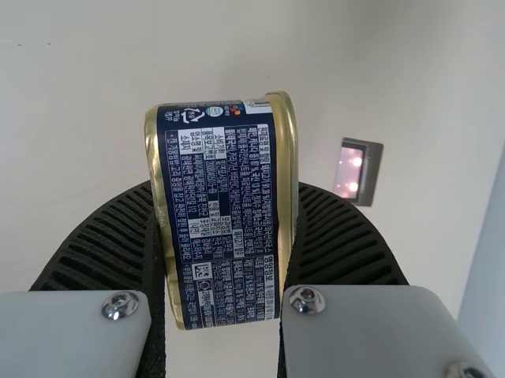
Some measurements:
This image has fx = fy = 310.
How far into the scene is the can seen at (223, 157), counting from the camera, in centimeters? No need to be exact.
9
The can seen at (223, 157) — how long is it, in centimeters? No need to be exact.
8
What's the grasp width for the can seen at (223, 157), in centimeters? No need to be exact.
4
